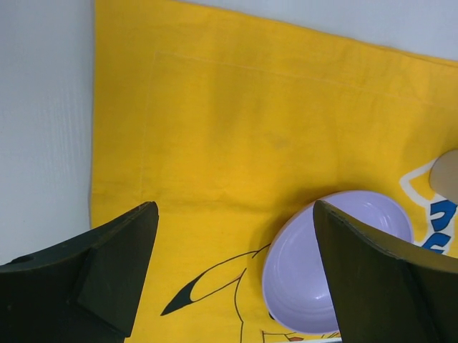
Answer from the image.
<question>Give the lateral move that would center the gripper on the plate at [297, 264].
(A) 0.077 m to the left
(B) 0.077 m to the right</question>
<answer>B</answer>
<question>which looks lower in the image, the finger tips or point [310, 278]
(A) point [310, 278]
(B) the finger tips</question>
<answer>A</answer>
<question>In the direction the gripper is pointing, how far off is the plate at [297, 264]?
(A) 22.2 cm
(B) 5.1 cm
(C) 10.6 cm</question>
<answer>B</answer>
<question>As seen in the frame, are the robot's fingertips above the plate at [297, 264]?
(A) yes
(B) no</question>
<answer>A</answer>
